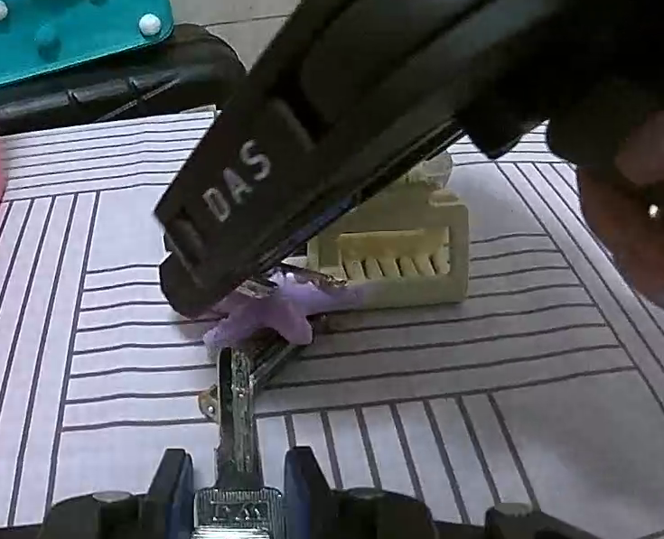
what is distance of point (133, 478) to the camera
(a) 24.3 centimeters (b) 16.6 centimeters

b

Find the distance between point (106, 45) and the camera.
(a) 614.3 centimeters (b) 151.0 centimeters (c) 304.6 centimeters (d) 74.8 centimeters

d

Depth estimate for point (584, 109), please.
(a) 10.2 centimeters (b) 15.4 centimeters (c) 23.3 centimeters

a

Who's closer to the camera, point (605, 499) or point (476, 45)?
(a) point (476, 45) (b) point (605, 499)

a

How much more depth does point (303, 358) have than point (232, 188)?
(a) 4.8 centimeters (b) 10.1 centimeters

b

what's the real distance point (584, 109) to point (106, 45)
(a) 20.3 centimeters (b) 10.5 centimeters (c) 39.2 centimeters (d) 75.6 centimeters

d

How far apart, point to point, are point (303, 358) and point (232, 188)?
(a) 5.6 centimeters (b) 1.5 centimeters (c) 10.9 centimeters (d) 2.9 centimeters

c

